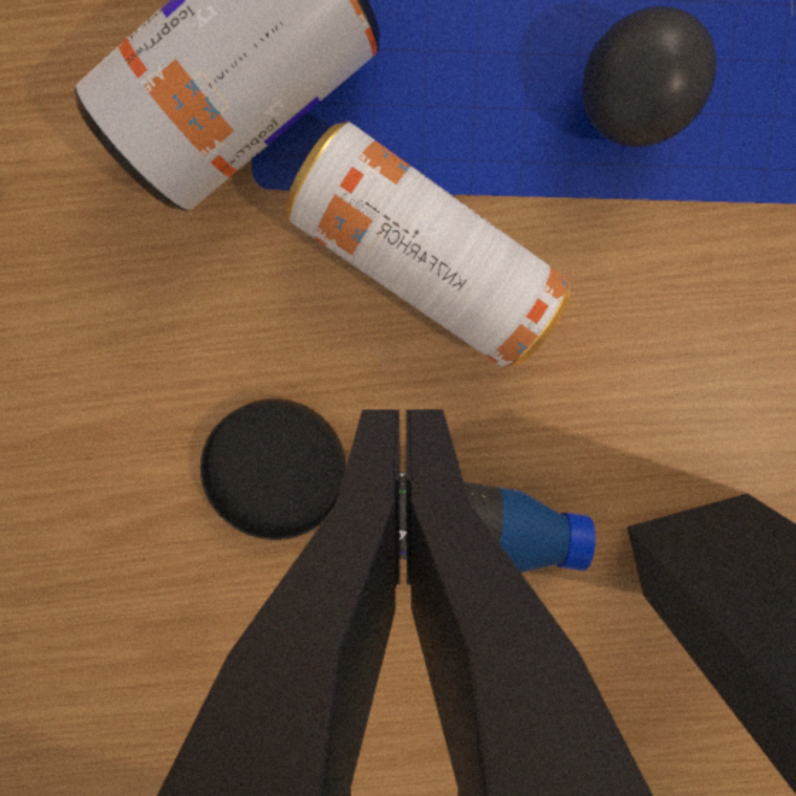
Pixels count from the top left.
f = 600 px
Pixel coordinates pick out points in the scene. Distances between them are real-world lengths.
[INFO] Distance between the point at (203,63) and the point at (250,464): 19.8 cm
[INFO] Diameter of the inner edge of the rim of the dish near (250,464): 7.7 cm
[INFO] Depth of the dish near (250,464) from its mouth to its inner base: 0.9 cm
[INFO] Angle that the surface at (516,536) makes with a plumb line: 72°
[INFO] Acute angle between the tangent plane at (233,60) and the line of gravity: 72°
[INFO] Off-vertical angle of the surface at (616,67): 41°
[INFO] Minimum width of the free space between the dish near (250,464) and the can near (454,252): 8.0 cm
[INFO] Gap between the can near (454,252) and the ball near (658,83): 6.3 cm
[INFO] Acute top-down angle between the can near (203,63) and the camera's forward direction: 55°
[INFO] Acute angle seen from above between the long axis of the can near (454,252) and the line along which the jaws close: 34°
